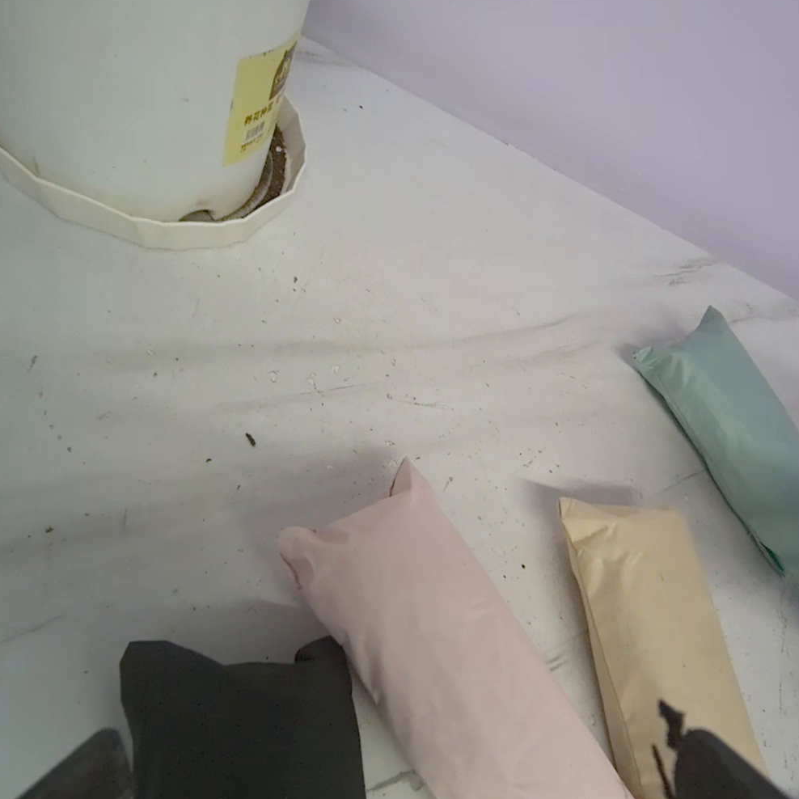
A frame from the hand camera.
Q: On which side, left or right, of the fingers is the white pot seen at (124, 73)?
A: Left
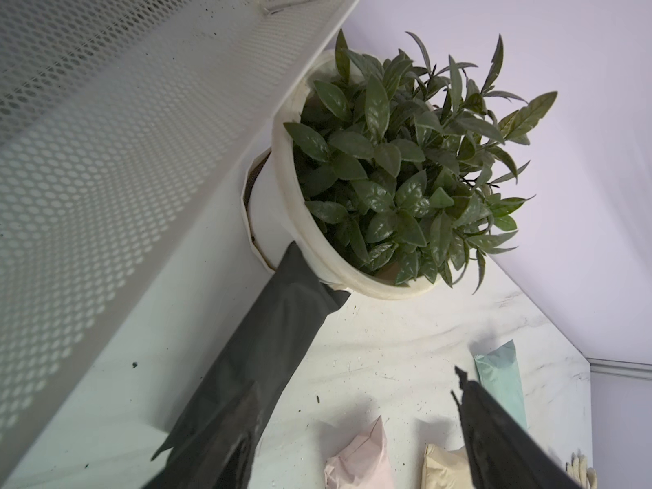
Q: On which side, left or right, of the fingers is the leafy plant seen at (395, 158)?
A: Right
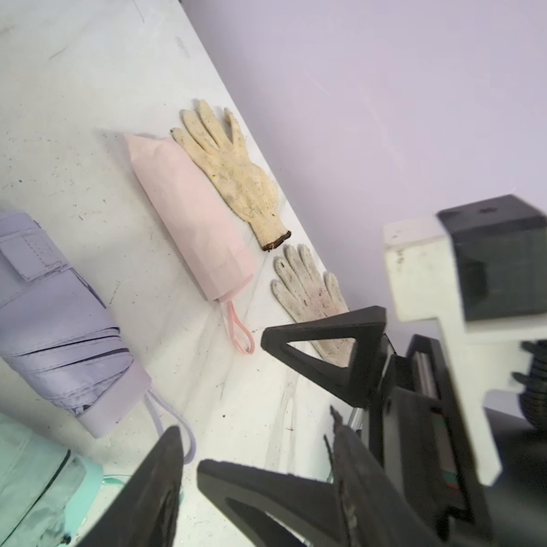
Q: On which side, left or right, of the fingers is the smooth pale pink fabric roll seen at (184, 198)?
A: Left
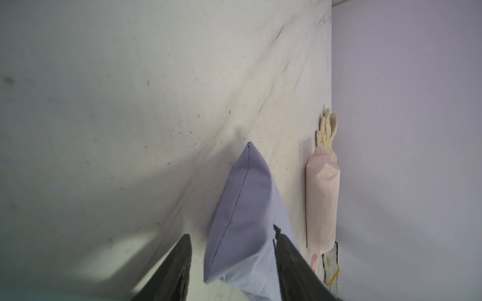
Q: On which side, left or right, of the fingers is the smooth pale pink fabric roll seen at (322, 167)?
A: Right
